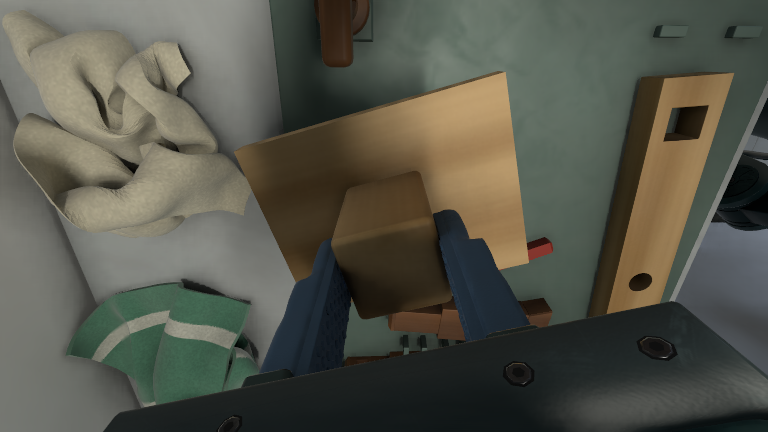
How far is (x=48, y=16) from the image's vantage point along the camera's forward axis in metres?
0.269

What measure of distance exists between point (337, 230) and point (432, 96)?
7.9cm

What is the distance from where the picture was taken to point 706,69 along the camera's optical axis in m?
0.273

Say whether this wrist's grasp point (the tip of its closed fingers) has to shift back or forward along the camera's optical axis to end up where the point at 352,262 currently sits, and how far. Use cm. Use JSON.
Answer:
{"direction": "back", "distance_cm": 2.3}

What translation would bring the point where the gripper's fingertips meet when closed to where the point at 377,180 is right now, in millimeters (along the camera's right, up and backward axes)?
(-7, 31, -24)

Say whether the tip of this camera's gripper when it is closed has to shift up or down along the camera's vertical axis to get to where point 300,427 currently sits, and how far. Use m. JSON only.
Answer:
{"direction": "down", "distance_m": 0.023}

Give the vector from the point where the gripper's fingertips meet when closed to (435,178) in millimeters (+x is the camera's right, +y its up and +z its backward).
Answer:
(23, 32, -26)

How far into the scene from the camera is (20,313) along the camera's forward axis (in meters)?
0.314

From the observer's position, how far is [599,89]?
0.280 metres

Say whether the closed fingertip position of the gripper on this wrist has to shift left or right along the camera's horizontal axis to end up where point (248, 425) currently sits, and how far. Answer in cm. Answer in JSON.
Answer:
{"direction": "left", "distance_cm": 2.7}

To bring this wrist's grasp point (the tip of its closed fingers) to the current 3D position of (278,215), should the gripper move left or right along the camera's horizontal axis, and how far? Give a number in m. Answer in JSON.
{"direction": "left", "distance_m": 0.062}

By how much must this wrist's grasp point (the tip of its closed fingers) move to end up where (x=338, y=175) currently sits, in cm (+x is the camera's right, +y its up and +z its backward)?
(-2.7, 3.3, -2.5)

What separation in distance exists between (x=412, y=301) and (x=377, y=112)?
90mm

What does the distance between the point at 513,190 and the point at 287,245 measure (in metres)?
0.129

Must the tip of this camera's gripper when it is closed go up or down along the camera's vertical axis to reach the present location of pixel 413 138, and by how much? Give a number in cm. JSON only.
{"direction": "up", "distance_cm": 5.1}

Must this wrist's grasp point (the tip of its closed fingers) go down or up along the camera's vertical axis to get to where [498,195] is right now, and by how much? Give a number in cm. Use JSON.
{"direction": "up", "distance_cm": 2.3}

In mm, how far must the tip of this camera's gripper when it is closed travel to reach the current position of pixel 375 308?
30

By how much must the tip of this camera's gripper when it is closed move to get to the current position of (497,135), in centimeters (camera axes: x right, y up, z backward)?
(5.2, 5.2, -1.6)

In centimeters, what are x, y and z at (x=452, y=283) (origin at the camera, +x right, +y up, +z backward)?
(2.1, -2.1, -10.5)

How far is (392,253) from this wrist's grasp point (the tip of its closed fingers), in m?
0.025
